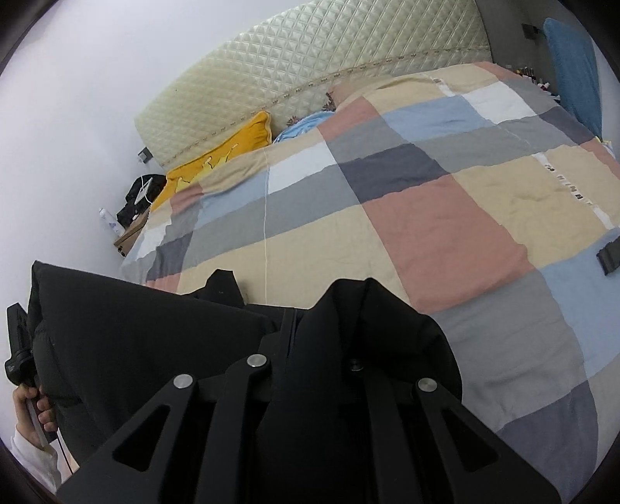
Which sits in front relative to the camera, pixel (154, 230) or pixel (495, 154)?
Closer: pixel (495, 154)
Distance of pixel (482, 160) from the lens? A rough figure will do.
Close to 35 cm.
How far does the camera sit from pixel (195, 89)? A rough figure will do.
Maybe 80 cm.
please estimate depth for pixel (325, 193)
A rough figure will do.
About 48 cm from the camera.
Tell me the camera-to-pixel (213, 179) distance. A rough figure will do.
Roughly 75 cm from the viewpoint.
